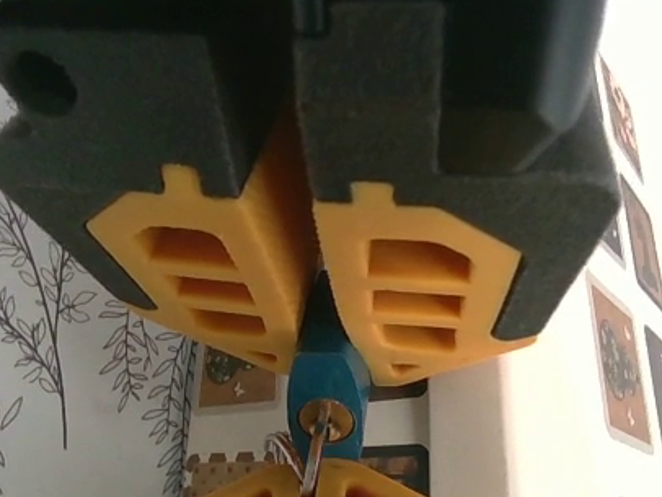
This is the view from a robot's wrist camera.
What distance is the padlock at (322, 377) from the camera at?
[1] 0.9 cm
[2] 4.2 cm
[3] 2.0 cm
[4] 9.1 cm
[4]
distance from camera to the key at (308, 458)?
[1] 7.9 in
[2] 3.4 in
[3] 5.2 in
[2]
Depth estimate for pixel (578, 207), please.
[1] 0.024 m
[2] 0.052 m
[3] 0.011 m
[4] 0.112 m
[2]
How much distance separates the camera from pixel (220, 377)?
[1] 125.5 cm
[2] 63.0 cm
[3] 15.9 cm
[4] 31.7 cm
[3]
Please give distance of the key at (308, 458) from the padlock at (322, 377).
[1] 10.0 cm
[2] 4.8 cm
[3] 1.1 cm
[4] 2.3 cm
[3]
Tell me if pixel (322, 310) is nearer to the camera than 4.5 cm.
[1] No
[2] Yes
[1]
